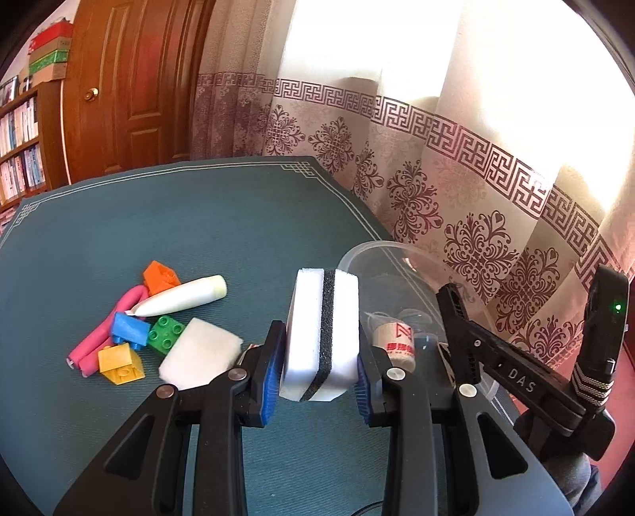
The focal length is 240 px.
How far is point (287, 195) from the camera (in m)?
0.403
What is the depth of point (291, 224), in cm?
34.2
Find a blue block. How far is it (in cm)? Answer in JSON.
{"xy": [126, 328], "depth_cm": 14.0}
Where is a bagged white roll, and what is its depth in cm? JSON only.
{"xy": [201, 291], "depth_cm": 20.5}
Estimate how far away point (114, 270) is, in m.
0.215
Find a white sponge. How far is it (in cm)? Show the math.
Position in the image: (322, 325)
Endpoints: (287, 333), (358, 337)
Size in the image = sqrt((358 - 287)^2 + (337 - 333)^2) = 71 px
True size ≈ 2.8 cm
Depth = focal length * true size / size in the image = 240 * 2.8 / 71 = 9.5 cm
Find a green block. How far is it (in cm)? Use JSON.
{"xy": [166, 330], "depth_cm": 17.4}
